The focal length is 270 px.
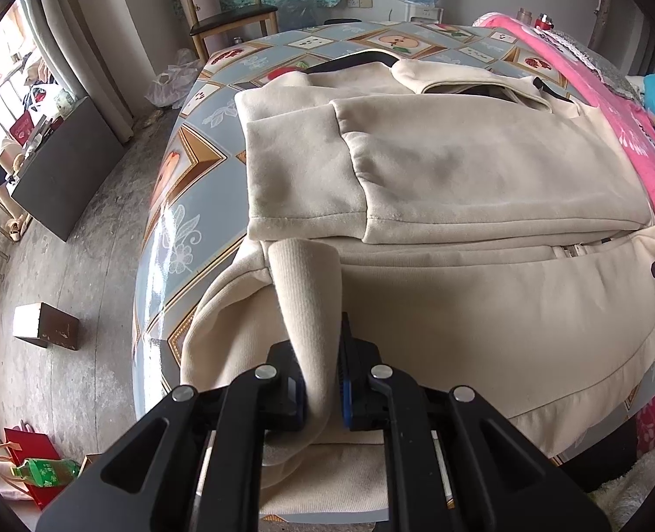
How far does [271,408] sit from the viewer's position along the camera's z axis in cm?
7.0

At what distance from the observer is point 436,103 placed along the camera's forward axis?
0.19 meters

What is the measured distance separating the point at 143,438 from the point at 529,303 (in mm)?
181

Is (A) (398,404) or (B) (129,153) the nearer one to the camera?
(A) (398,404)

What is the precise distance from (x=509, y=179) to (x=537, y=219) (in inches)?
1.88

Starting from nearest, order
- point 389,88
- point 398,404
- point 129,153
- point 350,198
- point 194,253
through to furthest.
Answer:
point 398,404, point 350,198, point 194,253, point 389,88, point 129,153

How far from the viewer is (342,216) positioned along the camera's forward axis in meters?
0.14

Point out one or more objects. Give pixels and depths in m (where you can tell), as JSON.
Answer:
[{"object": "small brown box", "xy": [45, 327]}, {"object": "patterned bed cover", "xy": [183, 197], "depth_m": 0.189}, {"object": "large beige zip jacket", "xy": [475, 175], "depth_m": 0.167}, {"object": "wooden chair", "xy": [230, 18]}]

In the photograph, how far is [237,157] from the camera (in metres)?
0.20

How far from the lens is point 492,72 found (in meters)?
0.27

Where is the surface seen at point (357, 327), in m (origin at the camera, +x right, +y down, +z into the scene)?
(0.014, 0.030, 0.126)

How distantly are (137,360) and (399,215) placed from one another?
197 mm

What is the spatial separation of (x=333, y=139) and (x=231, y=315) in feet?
0.42

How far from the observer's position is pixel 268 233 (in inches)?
5.24

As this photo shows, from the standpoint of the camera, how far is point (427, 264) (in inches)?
5.19

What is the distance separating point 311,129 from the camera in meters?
0.17

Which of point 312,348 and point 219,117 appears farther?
point 219,117

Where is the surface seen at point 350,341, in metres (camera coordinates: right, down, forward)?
(0.009, 0.029, 0.100)
